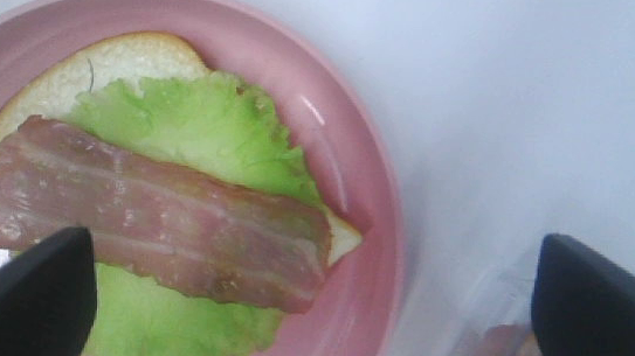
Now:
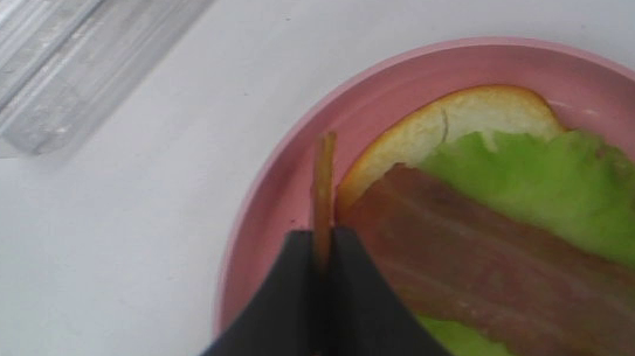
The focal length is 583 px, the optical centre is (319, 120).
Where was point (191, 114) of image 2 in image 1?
out of view
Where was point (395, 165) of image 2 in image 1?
[31, 117]
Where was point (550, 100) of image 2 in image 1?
[204, 46]
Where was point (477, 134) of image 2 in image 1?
[123, 81]
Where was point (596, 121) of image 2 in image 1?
[248, 64]
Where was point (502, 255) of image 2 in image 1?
[144, 194]
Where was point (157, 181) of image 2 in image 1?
out of view
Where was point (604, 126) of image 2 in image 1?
[255, 68]
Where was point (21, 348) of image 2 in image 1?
out of view
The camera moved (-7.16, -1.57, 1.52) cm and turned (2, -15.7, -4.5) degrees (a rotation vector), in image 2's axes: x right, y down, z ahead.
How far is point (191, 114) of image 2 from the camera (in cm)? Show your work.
Match in image 1: out of view, so can't triangulate
Depth by eye ≈ 26.1 cm
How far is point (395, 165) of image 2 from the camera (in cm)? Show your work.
Match in image 1: (31, 117)
Lens distortion: small
Corrected for the turn = (31, 117) rotated by (-2, 15.7, 4.5) degrees = (210, 122)
Shift in x = 210 − 395 = -185 px
Pixels from centre = 210 − 319 = -109 px
Depth = (focal length × move right − pixels from centre × move ahead) ÷ shift = (583 × (-7.16) − (-109) × 1.52) ÷ (-185) = (-4174.28 − (-165.68)) ÷ (-185) = -4008.6 ÷ (-185) = 21.7 cm
